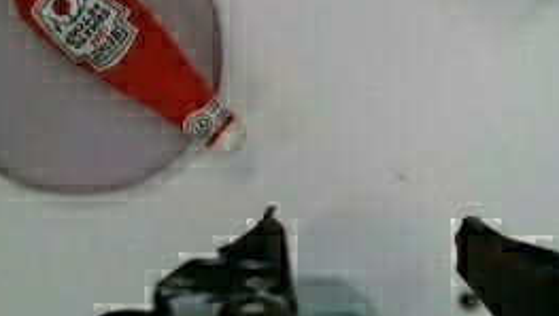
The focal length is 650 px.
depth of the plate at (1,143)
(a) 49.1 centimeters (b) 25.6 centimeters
(a) 49.1 centimeters
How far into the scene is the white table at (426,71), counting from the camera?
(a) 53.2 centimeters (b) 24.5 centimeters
(a) 53.2 centimeters
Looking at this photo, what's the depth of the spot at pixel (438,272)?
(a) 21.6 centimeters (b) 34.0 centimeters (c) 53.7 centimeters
(c) 53.7 centimeters
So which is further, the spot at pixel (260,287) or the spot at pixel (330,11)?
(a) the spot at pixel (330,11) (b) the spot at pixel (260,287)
(a) the spot at pixel (330,11)
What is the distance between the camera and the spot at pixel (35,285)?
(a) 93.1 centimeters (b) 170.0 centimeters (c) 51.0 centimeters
(c) 51.0 centimeters
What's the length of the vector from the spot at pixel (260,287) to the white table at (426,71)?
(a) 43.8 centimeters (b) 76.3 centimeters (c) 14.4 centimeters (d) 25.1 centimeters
(a) 43.8 centimeters
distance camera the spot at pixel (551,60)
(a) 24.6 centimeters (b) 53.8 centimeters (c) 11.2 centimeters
(b) 53.8 centimeters
